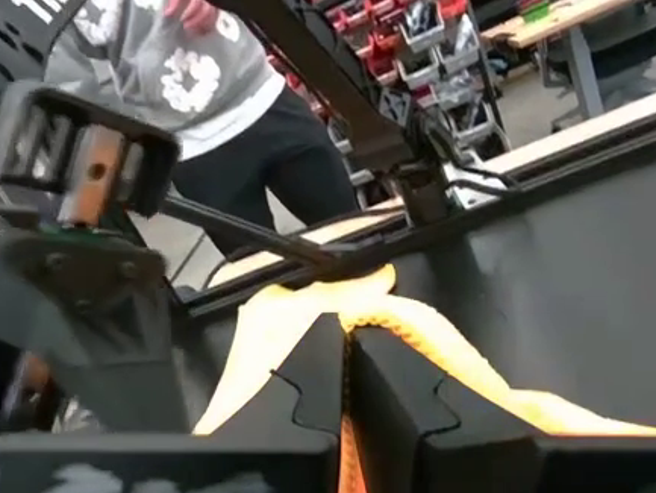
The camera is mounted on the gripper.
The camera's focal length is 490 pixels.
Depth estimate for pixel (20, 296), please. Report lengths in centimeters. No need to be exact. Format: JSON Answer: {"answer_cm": 13}
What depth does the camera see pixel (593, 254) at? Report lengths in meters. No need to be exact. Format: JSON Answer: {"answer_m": 0.42}
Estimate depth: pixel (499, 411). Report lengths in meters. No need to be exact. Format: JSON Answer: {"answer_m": 0.06}
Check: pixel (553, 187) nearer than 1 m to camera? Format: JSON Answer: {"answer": true}
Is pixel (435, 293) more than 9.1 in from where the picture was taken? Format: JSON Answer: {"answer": true}
